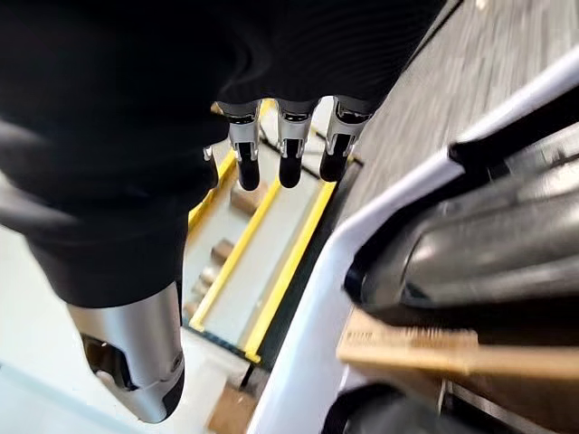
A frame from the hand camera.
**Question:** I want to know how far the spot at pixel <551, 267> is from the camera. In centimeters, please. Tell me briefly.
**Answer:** Depth: 10.8 cm.

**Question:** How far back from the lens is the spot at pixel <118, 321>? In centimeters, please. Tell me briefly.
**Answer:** Around 7.4 cm.

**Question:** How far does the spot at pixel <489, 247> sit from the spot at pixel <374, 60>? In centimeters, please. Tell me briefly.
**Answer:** Looks like 11.1 cm.

